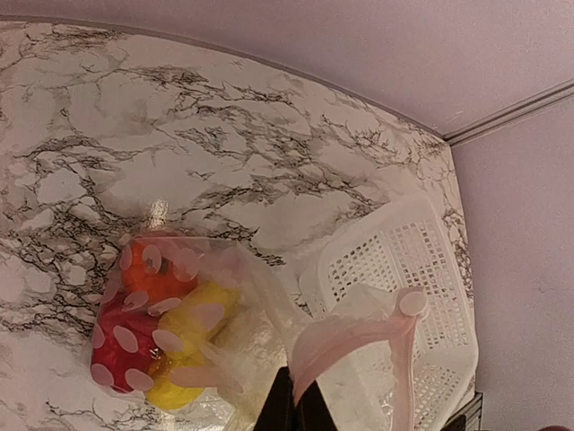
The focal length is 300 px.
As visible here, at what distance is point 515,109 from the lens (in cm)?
59.9

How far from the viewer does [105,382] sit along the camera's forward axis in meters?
0.21

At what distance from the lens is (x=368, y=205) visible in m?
0.51

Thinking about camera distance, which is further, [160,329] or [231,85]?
[231,85]

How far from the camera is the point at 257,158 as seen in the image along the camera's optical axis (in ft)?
1.34

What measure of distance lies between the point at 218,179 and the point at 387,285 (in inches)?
12.87

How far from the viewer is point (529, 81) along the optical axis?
499 mm

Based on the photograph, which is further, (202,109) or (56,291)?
(202,109)

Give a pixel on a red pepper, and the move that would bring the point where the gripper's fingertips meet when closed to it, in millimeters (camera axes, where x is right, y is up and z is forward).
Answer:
(119, 355), offset (-153, -64, 127)

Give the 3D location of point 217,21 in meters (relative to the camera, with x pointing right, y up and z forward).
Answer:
(-0.114, 0.302, 0.383)

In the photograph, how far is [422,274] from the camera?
0.48m

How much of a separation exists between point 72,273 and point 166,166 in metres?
0.17

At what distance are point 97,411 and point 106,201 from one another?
231 millimetres

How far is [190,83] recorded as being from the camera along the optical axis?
37.6cm

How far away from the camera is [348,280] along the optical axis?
0.45m

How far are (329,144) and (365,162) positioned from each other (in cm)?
8.4

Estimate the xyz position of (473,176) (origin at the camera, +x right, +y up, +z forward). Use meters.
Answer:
(0.495, 0.123, 0.725)
